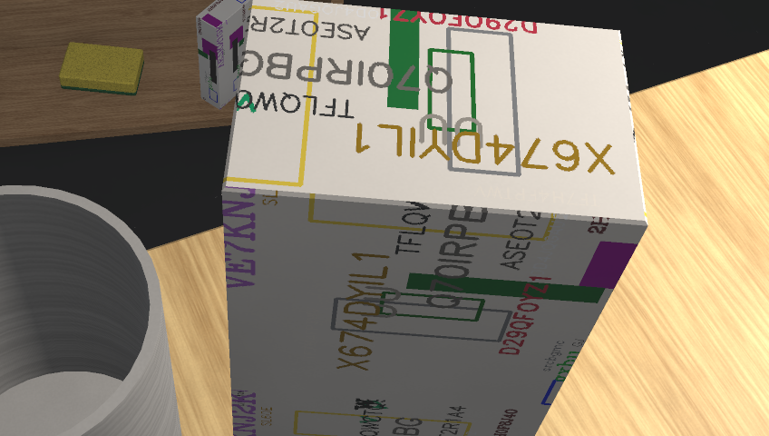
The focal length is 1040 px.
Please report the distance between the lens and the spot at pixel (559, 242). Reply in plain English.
In this image, the depth of the spot at pixel (559, 242) is roughly 240 millimeters.

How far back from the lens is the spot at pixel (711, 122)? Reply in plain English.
The camera is separated from the spot at pixel (711, 122) by 472 millimeters.

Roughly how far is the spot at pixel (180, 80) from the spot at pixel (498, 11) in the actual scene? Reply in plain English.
The 3D distance between the spot at pixel (180, 80) and the spot at pixel (498, 11) comes to 568 millimeters.

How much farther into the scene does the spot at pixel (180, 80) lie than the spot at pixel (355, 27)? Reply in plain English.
The distance from the camera to the spot at pixel (180, 80) exceeds that to the spot at pixel (355, 27) by 1366 millimeters.

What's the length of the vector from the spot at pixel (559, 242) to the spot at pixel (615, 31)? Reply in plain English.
The spot at pixel (559, 242) and the spot at pixel (615, 31) sit about 63 millimeters from each other.

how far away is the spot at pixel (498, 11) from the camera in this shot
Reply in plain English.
The depth of the spot at pixel (498, 11) is 1811 millimeters.

